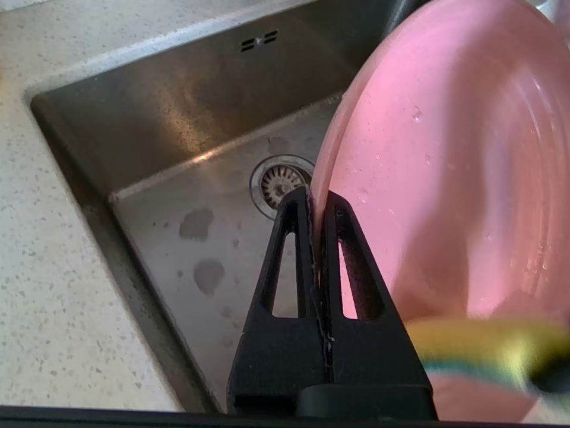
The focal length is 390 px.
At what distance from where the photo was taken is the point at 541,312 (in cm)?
20.1

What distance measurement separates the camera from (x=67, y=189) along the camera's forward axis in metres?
0.303

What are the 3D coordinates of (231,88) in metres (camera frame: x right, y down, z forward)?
(-0.068, -0.158, 0.490)

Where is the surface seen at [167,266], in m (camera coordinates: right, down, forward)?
(-0.155, 0.069, 0.503)

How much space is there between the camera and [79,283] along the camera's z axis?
275 mm

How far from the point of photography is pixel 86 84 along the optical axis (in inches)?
14.28

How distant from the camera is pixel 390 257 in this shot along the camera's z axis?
173 millimetres

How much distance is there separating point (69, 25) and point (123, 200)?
0.228 meters

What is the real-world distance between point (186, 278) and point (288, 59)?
31.5 cm

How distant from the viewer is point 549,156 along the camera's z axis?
0.662 ft

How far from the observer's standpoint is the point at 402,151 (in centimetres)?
16.8

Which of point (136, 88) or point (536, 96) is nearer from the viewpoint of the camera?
point (536, 96)

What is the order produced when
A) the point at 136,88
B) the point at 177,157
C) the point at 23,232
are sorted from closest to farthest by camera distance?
the point at 23,232 < the point at 136,88 < the point at 177,157

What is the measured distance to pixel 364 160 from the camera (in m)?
0.156

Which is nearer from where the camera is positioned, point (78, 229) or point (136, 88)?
point (78, 229)

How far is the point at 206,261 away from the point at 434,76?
406 millimetres

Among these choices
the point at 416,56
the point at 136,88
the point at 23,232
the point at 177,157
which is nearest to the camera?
the point at 416,56

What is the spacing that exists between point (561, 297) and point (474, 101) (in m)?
0.111

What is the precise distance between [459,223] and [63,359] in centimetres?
26.0

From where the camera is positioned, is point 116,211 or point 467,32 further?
point 116,211

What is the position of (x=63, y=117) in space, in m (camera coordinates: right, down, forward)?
(-0.220, -0.095, 0.377)

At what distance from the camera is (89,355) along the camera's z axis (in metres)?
0.258

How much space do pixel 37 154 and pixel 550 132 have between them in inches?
13.86
